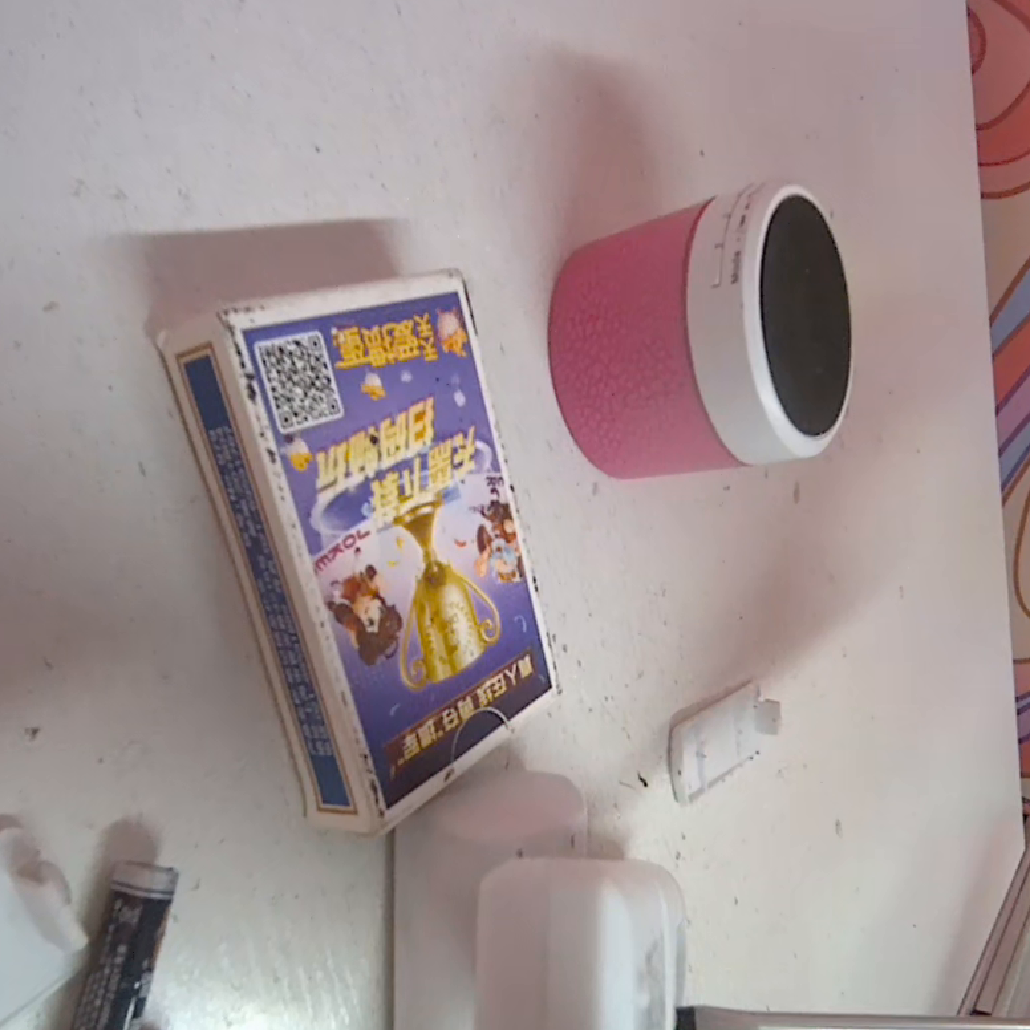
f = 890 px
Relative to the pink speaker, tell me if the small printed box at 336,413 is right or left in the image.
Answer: left
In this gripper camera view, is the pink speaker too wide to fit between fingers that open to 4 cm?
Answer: yes
